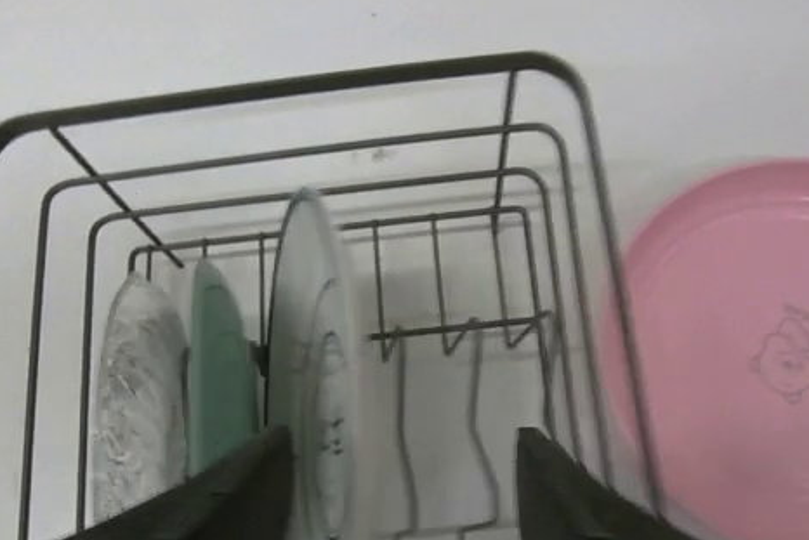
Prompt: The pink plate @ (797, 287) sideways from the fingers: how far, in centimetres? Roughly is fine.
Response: 19 centimetres to the right

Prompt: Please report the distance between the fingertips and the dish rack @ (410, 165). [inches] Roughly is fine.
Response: 11 inches

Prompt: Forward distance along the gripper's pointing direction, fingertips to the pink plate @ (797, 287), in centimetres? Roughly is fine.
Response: 17 centimetres

